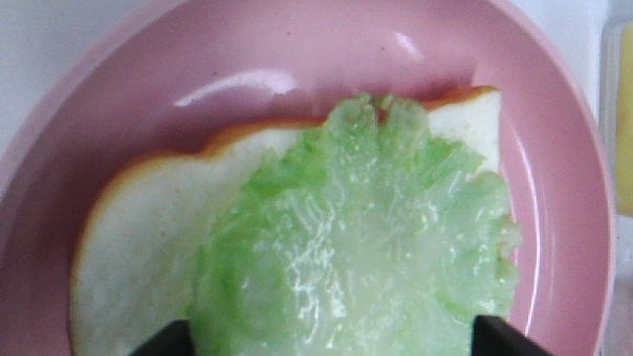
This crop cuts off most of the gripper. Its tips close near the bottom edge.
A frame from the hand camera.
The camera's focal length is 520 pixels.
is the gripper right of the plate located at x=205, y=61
yes
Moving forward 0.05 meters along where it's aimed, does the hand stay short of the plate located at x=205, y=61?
no
